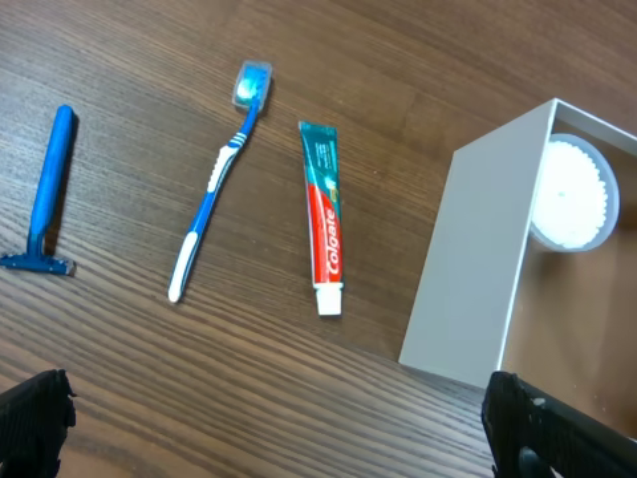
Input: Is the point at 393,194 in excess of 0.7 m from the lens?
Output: Nope
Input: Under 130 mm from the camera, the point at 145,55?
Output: Nope
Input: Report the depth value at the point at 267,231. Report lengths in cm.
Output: 31.7
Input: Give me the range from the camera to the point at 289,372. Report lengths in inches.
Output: 12.1
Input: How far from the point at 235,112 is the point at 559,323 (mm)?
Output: 320
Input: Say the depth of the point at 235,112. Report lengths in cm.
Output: 32.1
